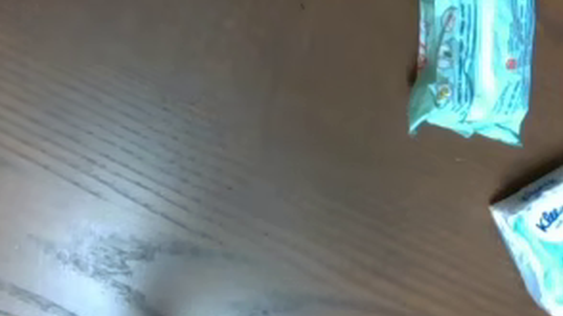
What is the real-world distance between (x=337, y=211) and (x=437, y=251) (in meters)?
0.066

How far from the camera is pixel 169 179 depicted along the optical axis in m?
0.349

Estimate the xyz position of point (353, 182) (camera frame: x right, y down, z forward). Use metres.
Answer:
(0.041, 0.014, 0.357)

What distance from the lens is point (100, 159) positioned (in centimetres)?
34.5

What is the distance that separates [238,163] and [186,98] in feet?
0.151

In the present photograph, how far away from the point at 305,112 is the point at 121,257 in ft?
0.440

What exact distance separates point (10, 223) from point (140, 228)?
0.237ft

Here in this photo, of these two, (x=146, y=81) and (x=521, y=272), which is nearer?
(x=146, y=81)

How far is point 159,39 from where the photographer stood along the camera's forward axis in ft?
1.092

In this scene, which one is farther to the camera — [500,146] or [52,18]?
[500,146]

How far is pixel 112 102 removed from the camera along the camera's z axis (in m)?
0.338

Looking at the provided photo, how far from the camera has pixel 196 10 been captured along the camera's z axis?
13.03 inches

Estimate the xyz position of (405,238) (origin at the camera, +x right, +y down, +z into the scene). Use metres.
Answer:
(0.073, 0.047, 0.366)

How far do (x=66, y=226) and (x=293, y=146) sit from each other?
13.6 cm

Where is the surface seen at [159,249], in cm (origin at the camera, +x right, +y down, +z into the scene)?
(-7.0, 5.3, 35.8)

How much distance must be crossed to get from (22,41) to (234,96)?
0.115 meters

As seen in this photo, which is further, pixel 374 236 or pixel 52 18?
pixel 374 236

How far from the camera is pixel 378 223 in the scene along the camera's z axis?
36.3 cm

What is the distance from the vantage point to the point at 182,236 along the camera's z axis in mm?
357

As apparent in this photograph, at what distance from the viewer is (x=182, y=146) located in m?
0.346

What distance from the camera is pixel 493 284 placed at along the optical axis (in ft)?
1.234
